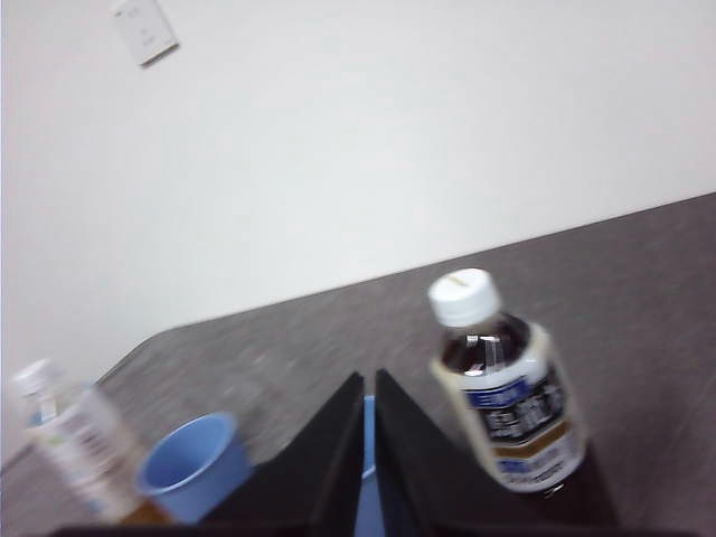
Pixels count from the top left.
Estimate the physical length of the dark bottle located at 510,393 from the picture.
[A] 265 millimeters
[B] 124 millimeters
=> B
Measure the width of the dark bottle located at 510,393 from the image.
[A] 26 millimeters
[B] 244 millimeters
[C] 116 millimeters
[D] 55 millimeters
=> D
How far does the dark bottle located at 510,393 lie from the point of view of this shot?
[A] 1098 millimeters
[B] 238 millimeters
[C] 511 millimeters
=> B
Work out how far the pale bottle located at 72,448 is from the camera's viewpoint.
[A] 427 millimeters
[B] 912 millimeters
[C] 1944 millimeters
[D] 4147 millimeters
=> A
